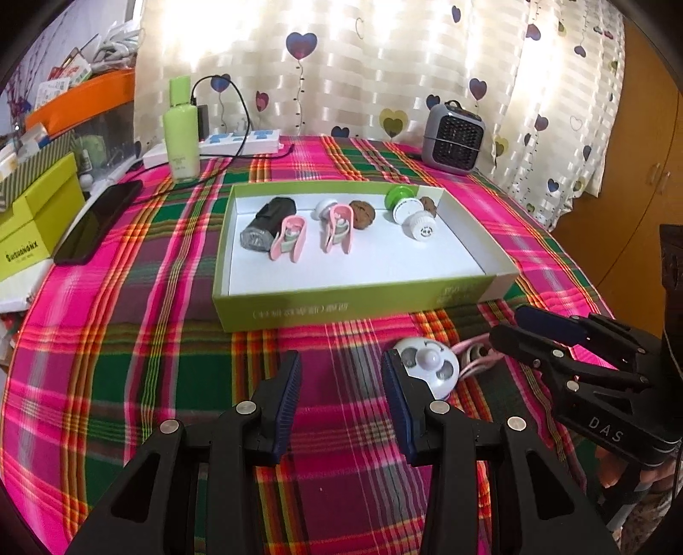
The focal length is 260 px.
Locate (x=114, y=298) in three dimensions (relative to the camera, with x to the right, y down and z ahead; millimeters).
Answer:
(-189, 7, 159)

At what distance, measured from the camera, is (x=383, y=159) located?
429 mm

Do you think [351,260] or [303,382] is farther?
[351,260]

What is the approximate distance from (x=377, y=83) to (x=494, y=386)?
0.608 meters

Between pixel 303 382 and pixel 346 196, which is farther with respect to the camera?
pixel 346 196

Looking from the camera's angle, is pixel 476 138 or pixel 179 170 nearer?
pixel 179 170

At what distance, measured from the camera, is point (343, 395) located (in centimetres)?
14.4

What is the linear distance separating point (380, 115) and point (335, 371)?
596mm

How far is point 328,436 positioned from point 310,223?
0.621 feet

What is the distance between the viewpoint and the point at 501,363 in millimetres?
170

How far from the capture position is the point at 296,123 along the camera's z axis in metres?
0.483

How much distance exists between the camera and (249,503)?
44mm

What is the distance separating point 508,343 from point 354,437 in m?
0.106

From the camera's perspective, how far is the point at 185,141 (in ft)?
0.842

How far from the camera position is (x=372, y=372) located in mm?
156

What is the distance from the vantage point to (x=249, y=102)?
0.430m

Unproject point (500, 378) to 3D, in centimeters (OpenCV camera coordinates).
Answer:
(11.8, 6.5, 16.0)

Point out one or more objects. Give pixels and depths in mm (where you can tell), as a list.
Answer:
- pink clip (474, 354): 159 mm
- grey heater (453, 139): 389 mm
- dark phone (98, 222)
- power strip (236, 141): 357 mm
- green lotion bottle (182, 132): 246 mm
- white round gadget (429, 369): 141 mm
